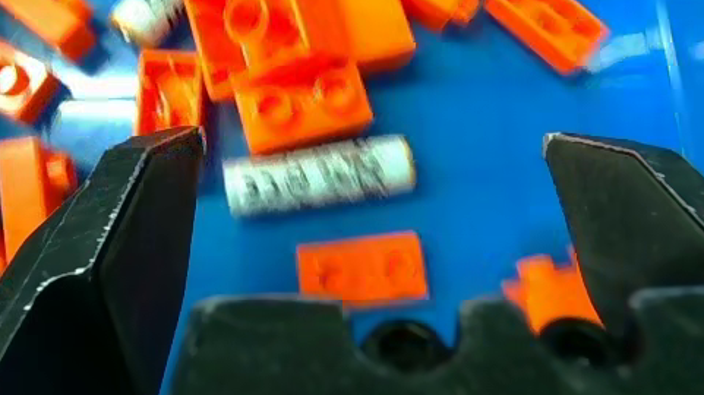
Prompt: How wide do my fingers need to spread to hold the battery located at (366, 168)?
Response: approximately 1.4 cm

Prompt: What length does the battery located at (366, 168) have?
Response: approximately 4.5 cm

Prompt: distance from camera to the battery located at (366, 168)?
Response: approximately 13.9 cm

